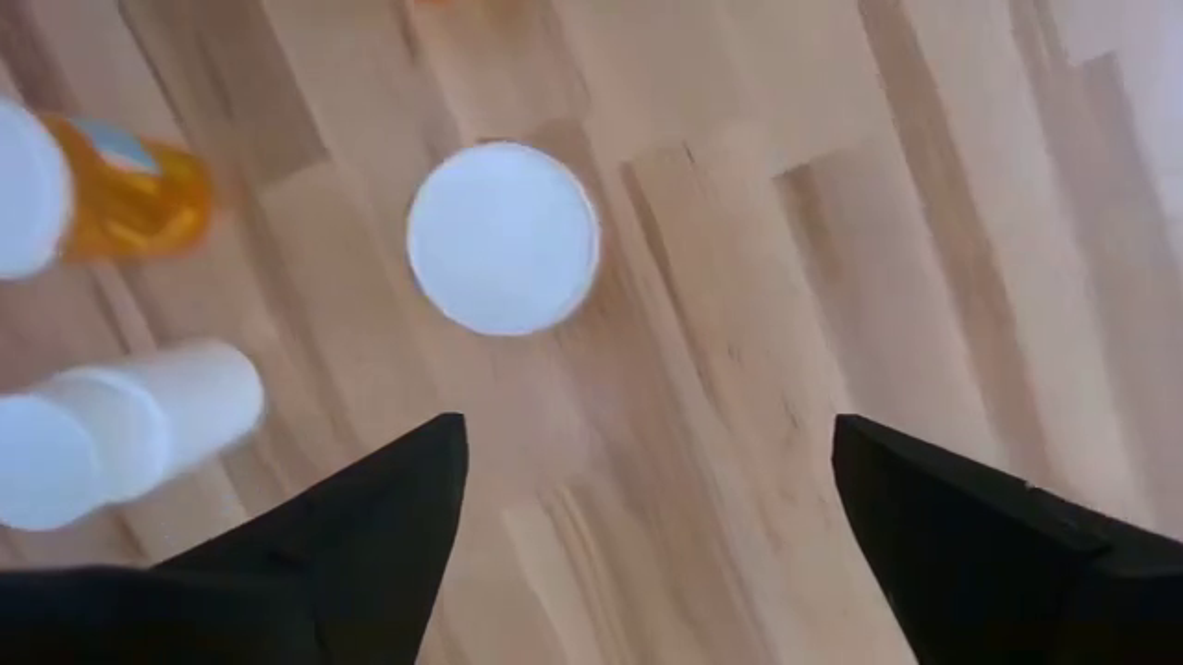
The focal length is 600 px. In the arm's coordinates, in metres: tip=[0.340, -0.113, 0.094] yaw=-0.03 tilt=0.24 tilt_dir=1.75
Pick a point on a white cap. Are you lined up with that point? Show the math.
White cap: pixel (503, 228)
Spot straight below the gripper: (646, 351)
Error right in the image ≈ -0.035 m
Error up in the image ≈ 0.039 m
Image right, in the arm's axes = (cos(yaw), sin(yaw)) = (cos(-0.03), sin(-0.03)) = (1.000, -0.030)
Image up, in the arm's axes = (-sin(yaw), cos(yaw)) = (0.030, 1.000)
Move = error right × image right + error up × image up = -0.035 × (1.000, -0.030) + 0.039 × (0.030, 1.000) = (-0.034, 0.040) m
New position = tip + move = (0.340, -0.113) + (-0.034, 0.040) = (0.306, -0.073) m
Distance to move = √((-0.034)² + 0.040²) = 0.052 m
Lined up (within 0.02 m)? 0.052 ≥ 0.02, so no
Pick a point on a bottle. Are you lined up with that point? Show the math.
Bottle: pixel (104, 191)
Spot straight below the gripper: (646, 351)
Error right in the image ≈ -0.146 m
Error up in the image ≈ 0.050 m
Image right, in the arm's axes = (cos(yaw), sin(yaw)) = (cos(-0.03), sin(-0.03)) = (1.000, -0.030)
Image up, in the arm's axes = (-sin(yaw), cos(yaw)) = (0.030, 1.000)
Move = error right × image right + error up × image up = -0.146 × (1.000, -0.030) + 0.050 × (0.030, 1.000) = (-0.144, 0.054) m
New position = tip + move = (0.340, -0.113) + (-0.144, 0.054) = (0.196, -0.059) m
Distance to move = √((-0.144)² + 0.054²) = 0.154 m
Lined up (within 0.02 m)? 0.154 ≥ 0.02, so no
